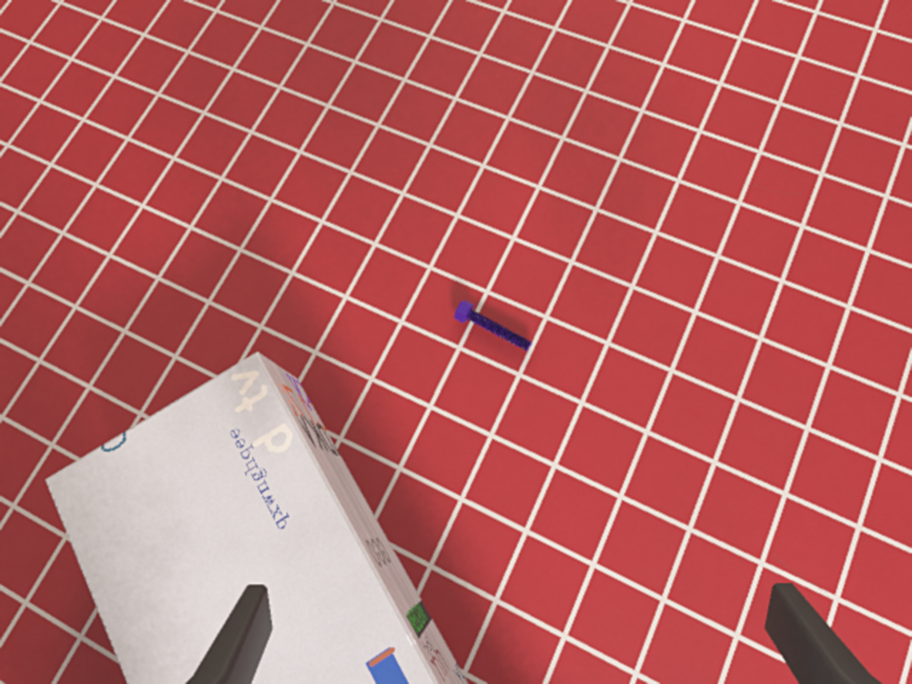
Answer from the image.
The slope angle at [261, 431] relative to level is 0 deg.
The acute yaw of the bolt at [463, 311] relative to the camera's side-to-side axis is 31 deg.
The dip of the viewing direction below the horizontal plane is 74 deg.
